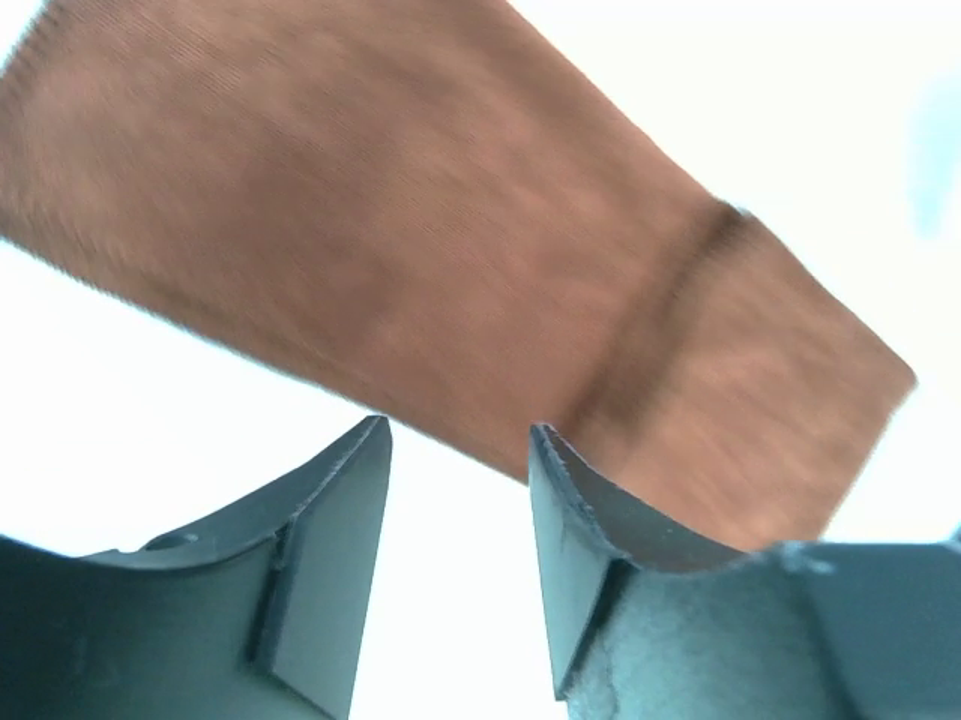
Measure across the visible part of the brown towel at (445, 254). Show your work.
True span ~ 15.4 cm
Opposite edges: (376, 407), (544, 39)
Apparent span = sqrt((544 - 376)**2 + (407 - 39)**2) = 405 px
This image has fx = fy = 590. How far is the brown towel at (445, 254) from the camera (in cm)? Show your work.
Depth = focal length * true span / apparent span = 590 * 15.4 / 405 = 22.4 cm
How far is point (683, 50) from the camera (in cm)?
24.1
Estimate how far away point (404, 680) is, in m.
0.272
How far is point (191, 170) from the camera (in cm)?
19.1
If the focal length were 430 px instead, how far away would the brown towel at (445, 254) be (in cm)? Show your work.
Depth = focal length * true span / apparent span = 430 * 15.4 / 405 = 16.4 cm
